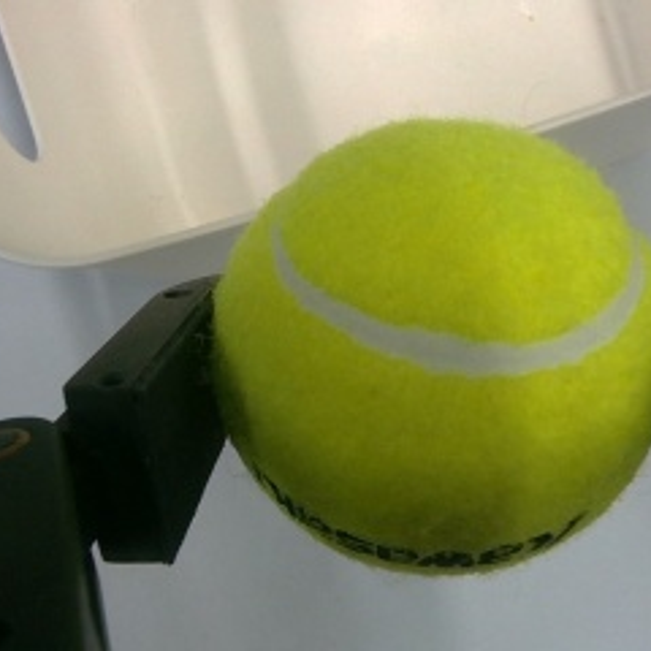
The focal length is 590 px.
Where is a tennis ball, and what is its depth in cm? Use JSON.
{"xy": [443, 359], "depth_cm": 6.7}
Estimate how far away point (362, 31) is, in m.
0.267
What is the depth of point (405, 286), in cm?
6.9
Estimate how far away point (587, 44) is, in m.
0.268
